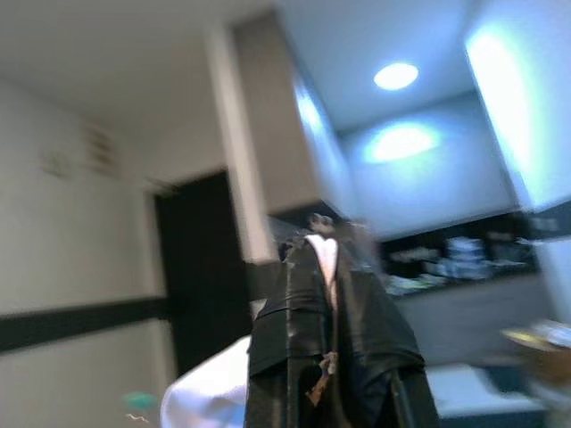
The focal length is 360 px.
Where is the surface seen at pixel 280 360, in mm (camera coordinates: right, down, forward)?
(-1, 27, 65)

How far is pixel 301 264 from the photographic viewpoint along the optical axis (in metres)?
0.085

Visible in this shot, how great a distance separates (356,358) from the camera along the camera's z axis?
0.064 m

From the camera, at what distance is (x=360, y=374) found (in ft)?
0.206

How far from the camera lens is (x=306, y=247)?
9.4 centimetres

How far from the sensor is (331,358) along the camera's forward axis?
7.3 centimetres

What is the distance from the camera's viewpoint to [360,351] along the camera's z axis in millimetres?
64

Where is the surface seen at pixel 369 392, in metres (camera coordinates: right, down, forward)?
(0.014, 0.031, 0.062)

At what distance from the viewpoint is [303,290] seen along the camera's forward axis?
0.076m

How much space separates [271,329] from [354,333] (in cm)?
1.5

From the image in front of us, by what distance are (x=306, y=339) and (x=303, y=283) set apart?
13 millimetres

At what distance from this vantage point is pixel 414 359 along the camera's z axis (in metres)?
0.063

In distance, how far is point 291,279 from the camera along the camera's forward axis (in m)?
0.076

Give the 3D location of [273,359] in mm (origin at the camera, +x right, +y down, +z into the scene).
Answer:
(-2, 27, 65)

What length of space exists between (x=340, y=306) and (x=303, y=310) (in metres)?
0.016
